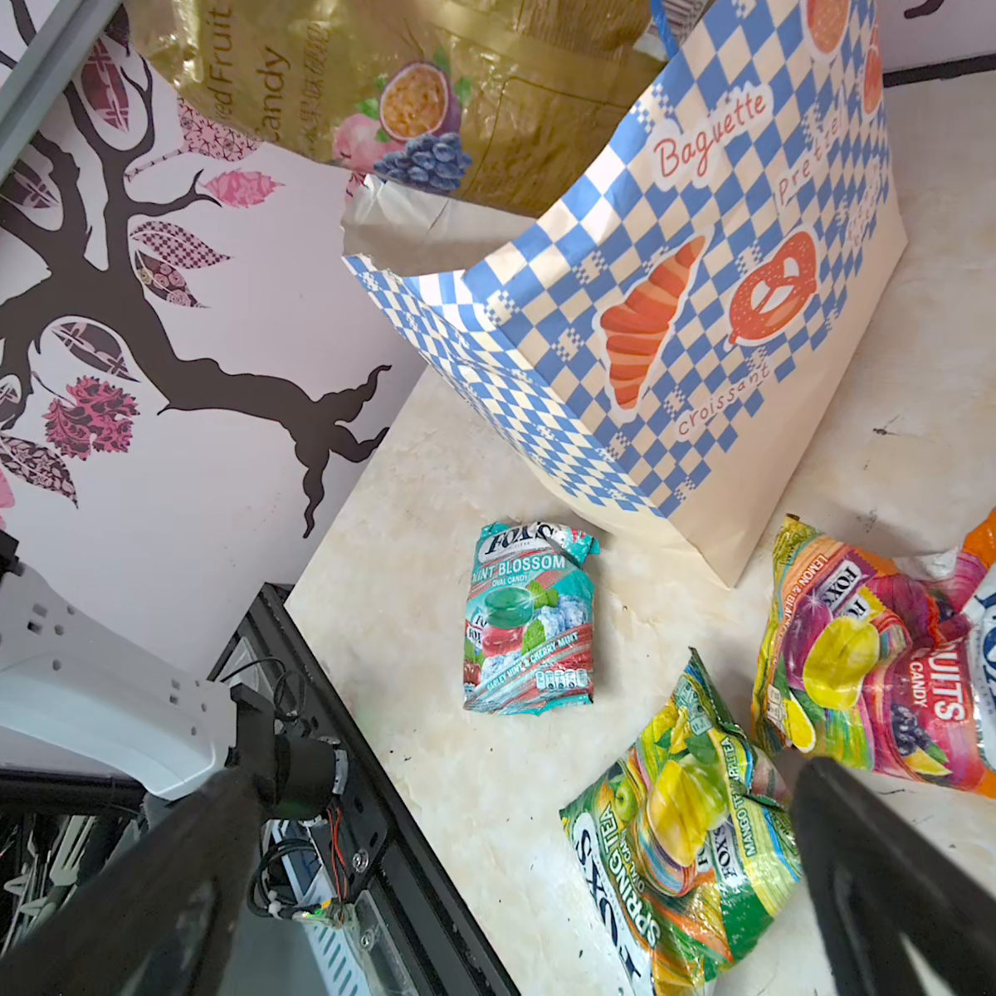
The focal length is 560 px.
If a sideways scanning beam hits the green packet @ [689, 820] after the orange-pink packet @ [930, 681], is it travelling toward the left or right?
left

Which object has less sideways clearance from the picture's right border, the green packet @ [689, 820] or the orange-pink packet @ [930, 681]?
the orange-pink packet

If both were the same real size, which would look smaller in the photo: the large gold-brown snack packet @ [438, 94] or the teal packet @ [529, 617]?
the teal packet

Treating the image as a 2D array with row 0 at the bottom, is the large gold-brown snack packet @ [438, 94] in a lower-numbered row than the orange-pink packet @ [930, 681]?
no

